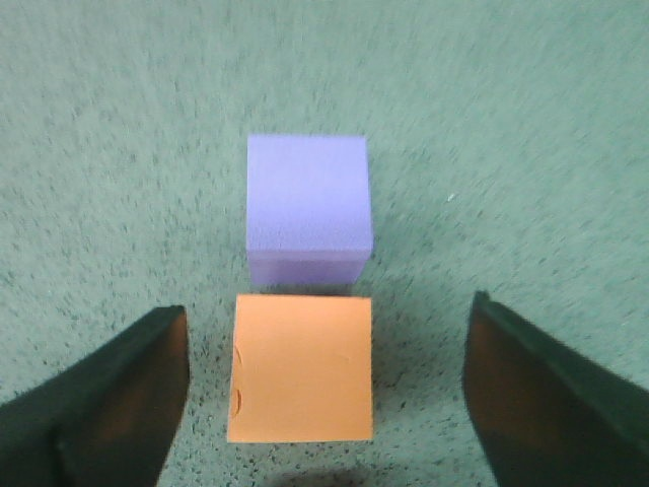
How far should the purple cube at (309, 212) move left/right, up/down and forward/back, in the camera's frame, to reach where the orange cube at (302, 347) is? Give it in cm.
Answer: 0.2 cm left; 5.9 cm down; 2.2 cm back
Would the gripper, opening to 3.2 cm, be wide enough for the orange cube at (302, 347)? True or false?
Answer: False
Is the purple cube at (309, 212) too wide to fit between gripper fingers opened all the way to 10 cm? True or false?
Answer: False
